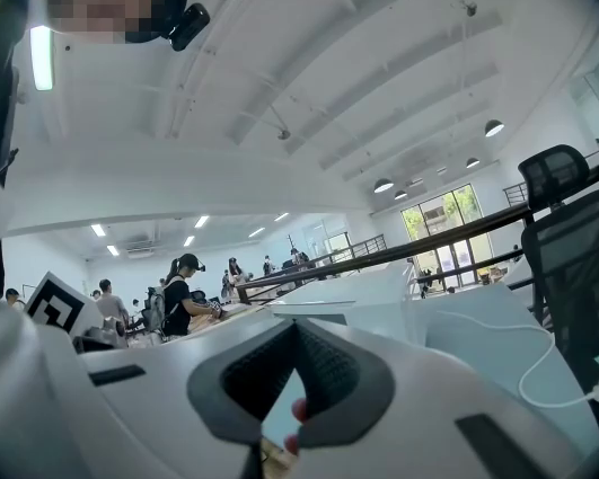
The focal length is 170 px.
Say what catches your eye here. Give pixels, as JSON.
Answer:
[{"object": "white cord", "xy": [526, 375]}, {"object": "black chair", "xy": [579, 255]}]

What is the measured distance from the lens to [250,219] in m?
5.291

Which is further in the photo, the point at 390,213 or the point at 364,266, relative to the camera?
the point at 390,213

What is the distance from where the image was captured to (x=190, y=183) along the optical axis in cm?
225.2

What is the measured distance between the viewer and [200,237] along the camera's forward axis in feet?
15.357

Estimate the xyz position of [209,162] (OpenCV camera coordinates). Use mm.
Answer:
(-1535, -1310, 2551)

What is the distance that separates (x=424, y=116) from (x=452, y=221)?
3.360 meters

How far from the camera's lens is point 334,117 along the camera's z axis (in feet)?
9.949

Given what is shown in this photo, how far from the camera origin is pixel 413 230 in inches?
205.50

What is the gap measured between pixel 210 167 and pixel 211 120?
0.814 m

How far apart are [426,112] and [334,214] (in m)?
3.818

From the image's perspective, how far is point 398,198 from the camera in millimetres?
5576

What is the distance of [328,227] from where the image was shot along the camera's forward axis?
5297 millimetres

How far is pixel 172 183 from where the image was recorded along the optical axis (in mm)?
2046

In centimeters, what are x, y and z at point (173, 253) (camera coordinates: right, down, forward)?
(-411.2, 44.8, 477.7)

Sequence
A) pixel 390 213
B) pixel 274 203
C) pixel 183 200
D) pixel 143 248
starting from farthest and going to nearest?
pixel 390 213, pixel 143 248, pixel 274 203, pixel 183 200

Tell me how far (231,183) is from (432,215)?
6.082 m

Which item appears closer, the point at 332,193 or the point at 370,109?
the point at 370,109
